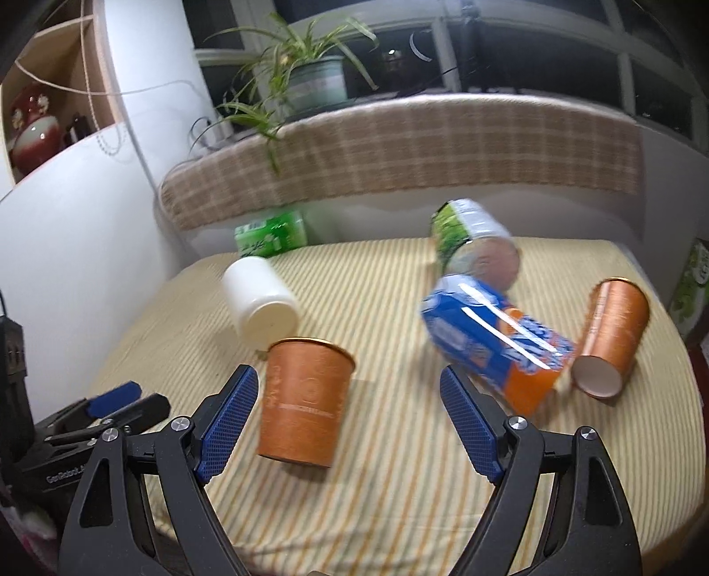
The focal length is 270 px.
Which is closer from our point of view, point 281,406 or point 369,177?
point 281,406

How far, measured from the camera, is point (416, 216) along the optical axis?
0.404m

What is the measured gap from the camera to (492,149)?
29.7cm

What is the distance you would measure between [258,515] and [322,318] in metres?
0.214

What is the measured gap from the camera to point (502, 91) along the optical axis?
0.713 m

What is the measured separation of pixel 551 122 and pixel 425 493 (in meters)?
0.440

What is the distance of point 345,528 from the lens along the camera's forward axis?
5.34 inches

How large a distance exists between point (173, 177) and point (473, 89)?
105.1cm

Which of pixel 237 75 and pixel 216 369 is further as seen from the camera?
pixel 237 75

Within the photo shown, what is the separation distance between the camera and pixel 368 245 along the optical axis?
1.295ft

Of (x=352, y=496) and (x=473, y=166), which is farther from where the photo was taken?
(x=473, y=166)

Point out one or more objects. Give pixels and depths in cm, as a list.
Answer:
- green printed cup [474,248]: 21.7 cm
- plaid cushioned ledge [421,146]: 32.6 cm

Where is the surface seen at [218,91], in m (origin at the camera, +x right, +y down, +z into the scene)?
(-0.428, -0.662, 0.628)

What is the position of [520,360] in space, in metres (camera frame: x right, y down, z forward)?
(0.109, 0.041, 0.145)

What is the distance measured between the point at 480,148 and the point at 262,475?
0.443m

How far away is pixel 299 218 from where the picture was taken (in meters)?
0.424

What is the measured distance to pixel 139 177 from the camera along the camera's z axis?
1.433 feet

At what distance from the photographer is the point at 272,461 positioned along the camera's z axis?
0.185 m
